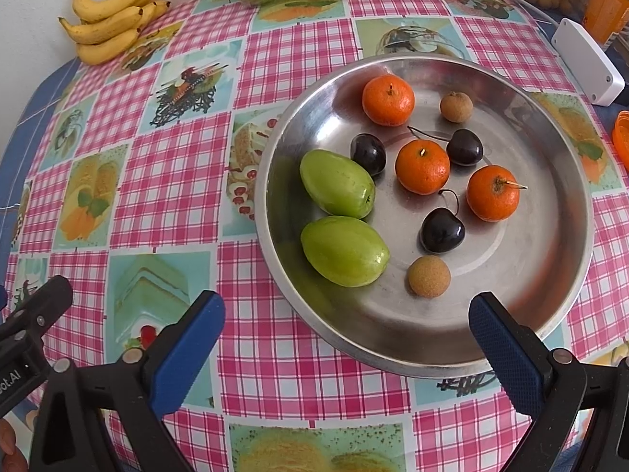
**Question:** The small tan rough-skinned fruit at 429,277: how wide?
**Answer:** ~2.6 centimeters

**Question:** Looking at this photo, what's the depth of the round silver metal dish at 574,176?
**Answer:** ~16.8 centimeters

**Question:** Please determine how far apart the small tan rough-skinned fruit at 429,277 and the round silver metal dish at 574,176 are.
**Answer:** ~13.6 centimeters

